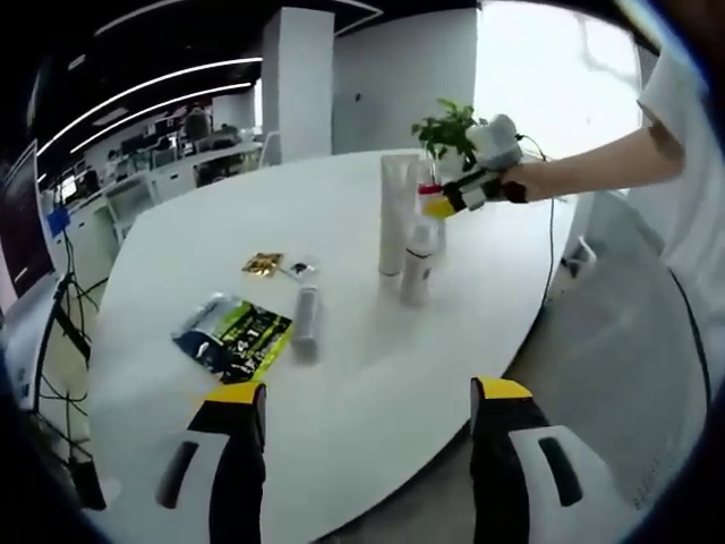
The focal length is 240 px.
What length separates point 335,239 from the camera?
460 millimetres

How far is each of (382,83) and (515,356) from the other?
11.105 ft

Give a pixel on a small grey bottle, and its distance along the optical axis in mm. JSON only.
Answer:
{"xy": [305, 323], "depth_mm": 257}

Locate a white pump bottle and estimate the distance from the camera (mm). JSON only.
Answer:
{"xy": [417, 260], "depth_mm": 279}

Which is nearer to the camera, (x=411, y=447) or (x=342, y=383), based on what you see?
(x=411, y=447)

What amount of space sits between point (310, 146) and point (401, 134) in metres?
1.162

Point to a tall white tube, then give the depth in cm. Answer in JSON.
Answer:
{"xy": [394, 214], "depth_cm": 27.1}

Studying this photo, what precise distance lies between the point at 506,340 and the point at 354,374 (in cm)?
20.3

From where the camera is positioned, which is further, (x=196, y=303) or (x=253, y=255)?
(x=253, y=255)

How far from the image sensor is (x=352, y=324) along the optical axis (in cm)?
29.5

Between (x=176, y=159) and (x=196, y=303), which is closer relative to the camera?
(x=196, y=303)

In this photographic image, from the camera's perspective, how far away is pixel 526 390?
3.25 inches

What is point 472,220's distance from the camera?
56.8 cm

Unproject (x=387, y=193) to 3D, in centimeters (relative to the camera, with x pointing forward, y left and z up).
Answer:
(25.6, -2.3, 8.7)

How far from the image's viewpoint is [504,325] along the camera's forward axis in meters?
0.292

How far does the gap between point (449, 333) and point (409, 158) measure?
0.713 feet

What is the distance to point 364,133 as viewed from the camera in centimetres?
302.5

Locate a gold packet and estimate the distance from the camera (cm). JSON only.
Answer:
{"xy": [263, 264], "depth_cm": 39.0}

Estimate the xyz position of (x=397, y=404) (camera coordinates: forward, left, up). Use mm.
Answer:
(212, -29, -131)

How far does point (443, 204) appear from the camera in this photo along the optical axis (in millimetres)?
331

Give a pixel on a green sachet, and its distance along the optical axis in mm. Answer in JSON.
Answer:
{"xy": [236, 337], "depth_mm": 263}

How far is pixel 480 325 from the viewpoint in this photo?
11.54 inches
